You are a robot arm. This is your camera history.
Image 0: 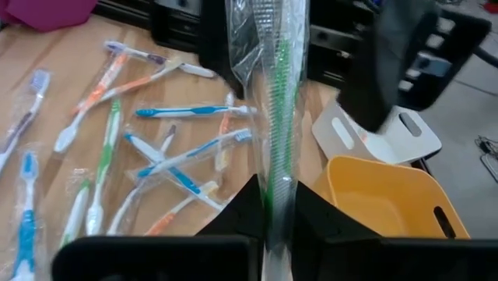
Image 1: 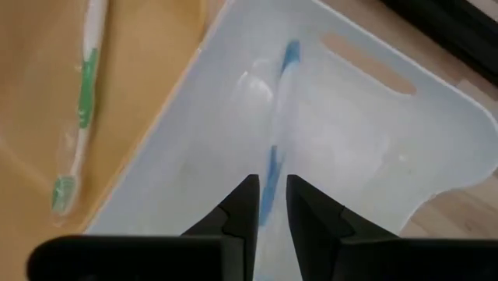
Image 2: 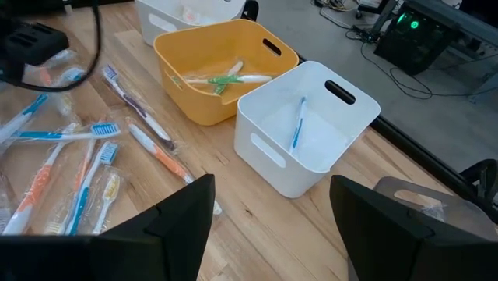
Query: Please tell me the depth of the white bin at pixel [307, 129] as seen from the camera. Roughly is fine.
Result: 16 inches.
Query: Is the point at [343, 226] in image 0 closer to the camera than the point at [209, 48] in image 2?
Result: Yep.
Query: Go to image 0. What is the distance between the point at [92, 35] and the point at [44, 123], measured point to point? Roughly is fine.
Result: 7 inches.
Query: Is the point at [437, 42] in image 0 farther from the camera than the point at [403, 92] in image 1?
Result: Nope.
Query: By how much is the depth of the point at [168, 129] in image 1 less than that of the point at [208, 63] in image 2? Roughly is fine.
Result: 10 inches.
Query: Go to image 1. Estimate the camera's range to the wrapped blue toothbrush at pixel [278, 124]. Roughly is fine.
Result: 7 inches.
